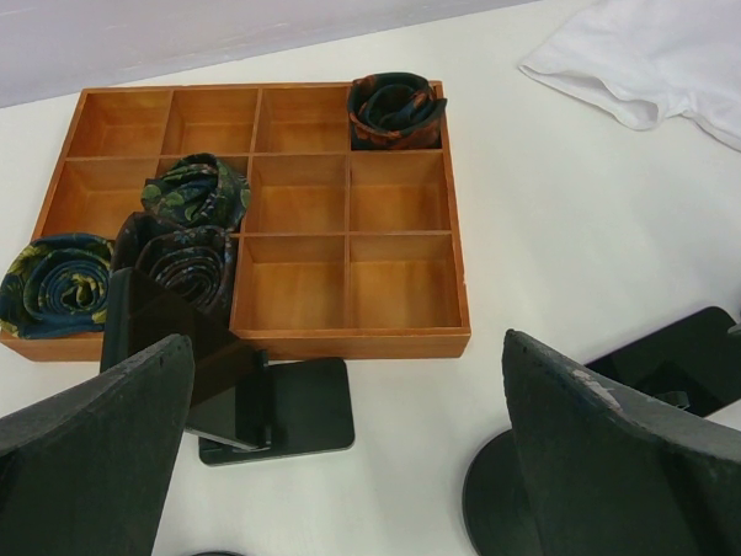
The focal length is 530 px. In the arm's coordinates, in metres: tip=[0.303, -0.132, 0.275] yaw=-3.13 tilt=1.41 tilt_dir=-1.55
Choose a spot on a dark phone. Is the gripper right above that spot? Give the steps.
Dark phone: at (158, 317)
Spot straight below the gripper: (359, 493)
Gap right in the picture ≈ -0.098 m
Gap up in the picture ≈ 0.060 m
Picture right, in the arm's axes = (cos(yaw), sin(yaw)) = (cos(-3.13), sin(-3.13)) = (-1.000, -0.012)
Picture up, in the arm's axes = (-sin(yaw), cos(yaw)) = (0.012, -1.000)
Move = gap right × picture right + gap up × picture up = -0.098 × (-1.000, -0.012) + 0.060 × (0.012, -1.000) = (0.099, -0.059) m
Target = tip + move = (0.303, -0.132) + (0.099, -0.059) = (0.402, -0.191) m
Length of the move = √(0.099² + (-0.059)²) = 0.115 m
Lined up (within 0.02 m)? 0.115 ≥ 0.02, so no
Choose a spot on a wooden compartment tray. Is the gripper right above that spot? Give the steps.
Wooden compartment tray: at (379, 340)
Spot straight below the gripper: (359, 493)
Gap right in the picture ≈ 0.016 m
Gap up in the picture ≈ 0.099 m
Picture right, in the arm's axes = (cos(yaw), sin(yaw)) = (cos(-3.13), sin(-3.13)) = (-1.000, -0.012)
Picture up, in the arm's axes = (-sin(yaw), cos(yaw)) = (0.012, -1.000)
Move = gap right × picture right + gap up × picture up = 0.016 × (-1.000, -0.012) + 0.099 × (0.012, -1.000) = (-0.015, -0.099) m
Target = tip + move = (0.303, -0.132) + (-0.015, -0.099) = (0.288, -0.231) m
Length of the move = √((-0.015)² + (-0.099)²) = 0.100 m
Lined up (within 0.02 m)? 0.100 ≥ 0.02, so no
